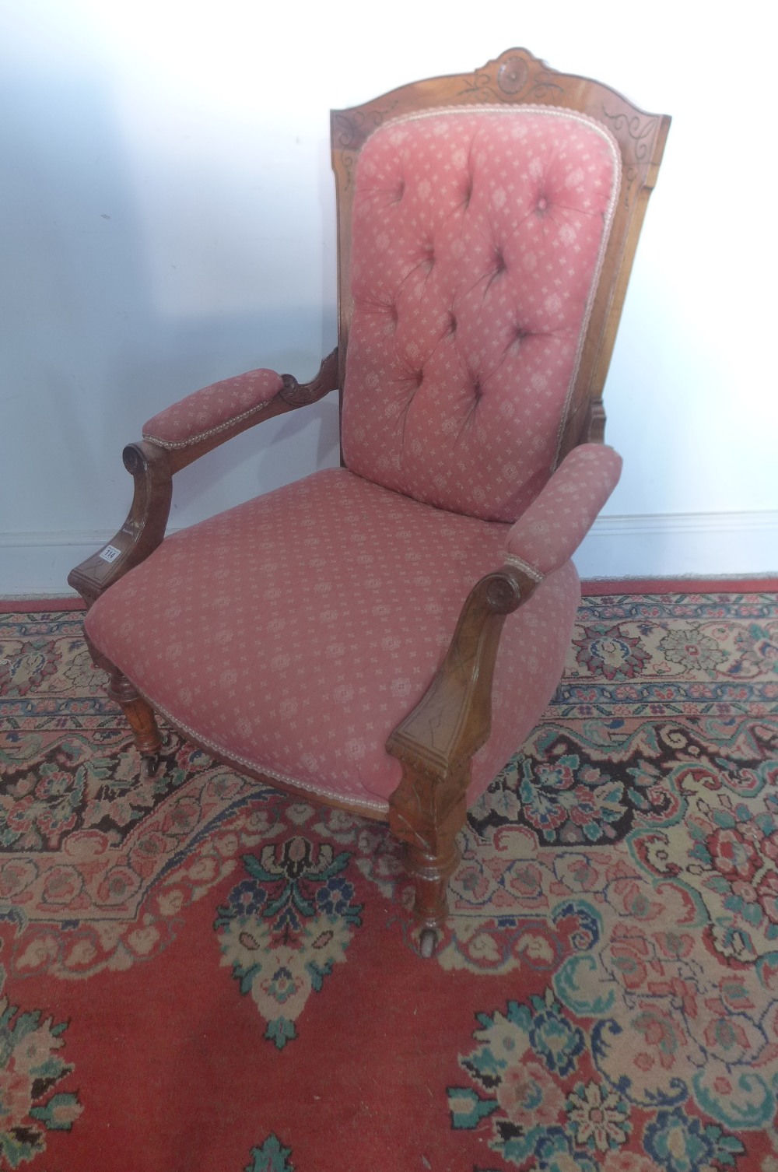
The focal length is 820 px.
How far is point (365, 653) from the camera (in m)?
0.901
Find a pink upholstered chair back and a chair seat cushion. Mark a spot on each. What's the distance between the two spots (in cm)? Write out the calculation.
Pink upholstered chair back: pixel (483, 275), depth ≈ 105.8 cm
Chair seat cushion: pixel (324, 630), depth ≈ 93.3 cm
Offset in the image plane ≈ 49.1 cm
Depth offset = 105.8 - 93.3 = 12.5 cm
Straight-line distance = sqrt(offset in the image plane^2 + depth offset^2) = sqrt(49.1^2 + 12.5^2) = 50.7 cm
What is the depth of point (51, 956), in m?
1.075
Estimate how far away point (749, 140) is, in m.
1.246
